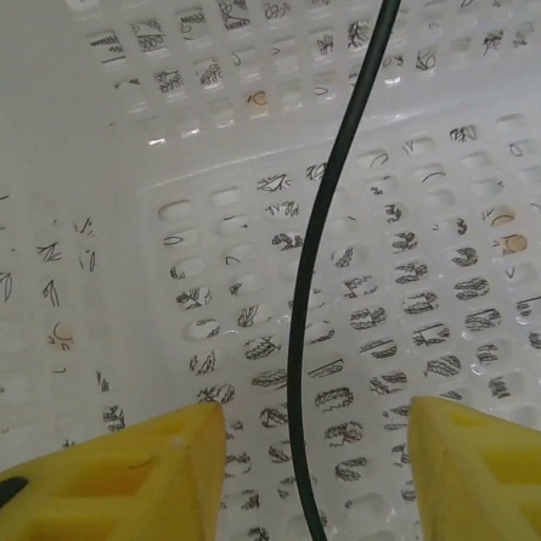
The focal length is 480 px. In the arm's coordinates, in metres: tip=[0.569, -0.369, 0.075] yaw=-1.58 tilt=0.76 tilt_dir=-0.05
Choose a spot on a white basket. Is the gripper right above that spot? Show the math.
White basket: pixel (124, 136)
Where the gripper would land: (311, 417)
Offset right in the image ≈ -0.053 m
Offset up in the image ≈ 0.077 m
Image right, in the arm's axes = (cos(yaw), sin(yaw)) = (cos(-1.58), sin(-1.58)) = (-0.009, -1.000)
Image up, in the arm's axes = (-sin(yaw), cos(yaw)) = (1.000, -0.009)
Move = offset right · image right + offset up · image up = -0.053 · (-0.009, -1.000) + 0.077 · (1.000, -0.009) = (0.077, 0.052) m
Goal = tip + move = (0.569, -0.369) + (0.077, 0.052) = (0.646, -0.317) m
Distance to move = √(0.077² + 0.052²) = 0.093 m
Lined up (within 0.02 m)? 0.093 ≥ 0.02, so no
